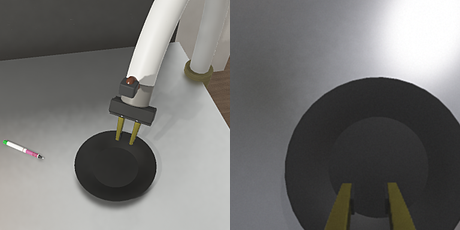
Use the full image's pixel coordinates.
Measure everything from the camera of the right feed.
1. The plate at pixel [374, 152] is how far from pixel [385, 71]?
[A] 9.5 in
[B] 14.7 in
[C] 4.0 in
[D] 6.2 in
[C]
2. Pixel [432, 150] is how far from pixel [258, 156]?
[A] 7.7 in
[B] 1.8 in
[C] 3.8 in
[A]
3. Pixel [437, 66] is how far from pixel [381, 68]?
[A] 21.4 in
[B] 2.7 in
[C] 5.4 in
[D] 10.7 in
[B]
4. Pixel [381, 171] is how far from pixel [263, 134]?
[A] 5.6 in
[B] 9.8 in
[A]
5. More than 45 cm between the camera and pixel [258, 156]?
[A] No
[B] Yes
[A]
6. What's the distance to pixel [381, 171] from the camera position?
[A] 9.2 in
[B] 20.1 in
[A]
